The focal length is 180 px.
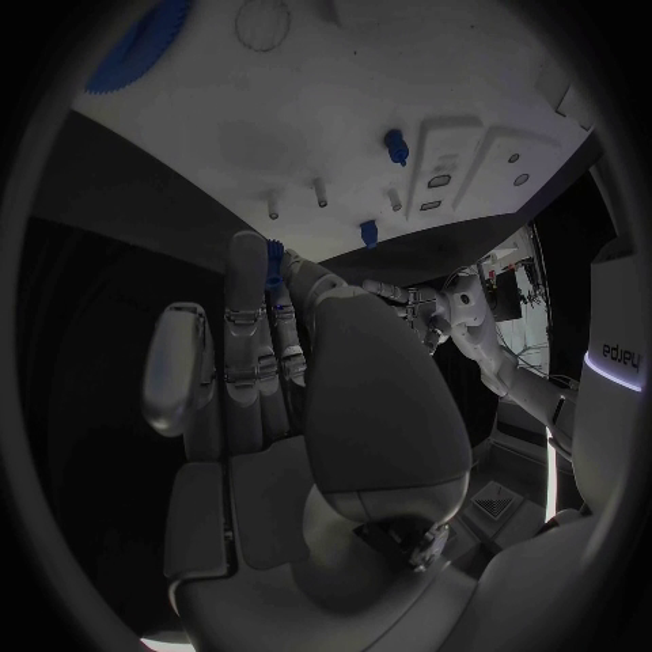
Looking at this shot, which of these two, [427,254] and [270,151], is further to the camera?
[427,254]

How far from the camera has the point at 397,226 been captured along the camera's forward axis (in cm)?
22.0

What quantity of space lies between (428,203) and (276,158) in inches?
6.37

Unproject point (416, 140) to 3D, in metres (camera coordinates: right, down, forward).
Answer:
(0.072, -0.112, 0.099)

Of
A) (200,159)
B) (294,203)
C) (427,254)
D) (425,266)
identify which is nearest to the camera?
(200,159)

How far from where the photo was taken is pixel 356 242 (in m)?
0.25

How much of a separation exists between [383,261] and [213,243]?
0.30 metres

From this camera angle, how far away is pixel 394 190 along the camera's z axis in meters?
0.15

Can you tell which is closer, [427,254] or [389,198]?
[389,198]

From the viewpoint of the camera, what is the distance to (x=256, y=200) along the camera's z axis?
136 millimetres

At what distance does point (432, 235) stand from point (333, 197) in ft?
0.69

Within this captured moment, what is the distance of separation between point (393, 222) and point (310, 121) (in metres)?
0.16

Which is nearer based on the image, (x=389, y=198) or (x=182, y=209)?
(x=182, y=209)

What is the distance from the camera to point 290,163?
111 millimetres

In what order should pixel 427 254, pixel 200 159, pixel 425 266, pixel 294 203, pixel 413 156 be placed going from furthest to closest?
pixel 425 266, pixel 427 254, pixel 294 203, pixel 413 156, pixel 200 159

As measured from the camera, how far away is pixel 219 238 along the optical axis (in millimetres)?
168

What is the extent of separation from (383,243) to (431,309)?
133 mm

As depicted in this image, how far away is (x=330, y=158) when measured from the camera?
0.11 metres

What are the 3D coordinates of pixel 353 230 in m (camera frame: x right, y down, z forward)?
(0.041, -0.097, 0.217)

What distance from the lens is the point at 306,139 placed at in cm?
9.5

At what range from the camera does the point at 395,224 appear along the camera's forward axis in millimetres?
215

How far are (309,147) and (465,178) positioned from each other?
157mm

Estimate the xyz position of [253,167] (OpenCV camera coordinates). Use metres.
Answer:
(-0.048, -0.089, 0.105)
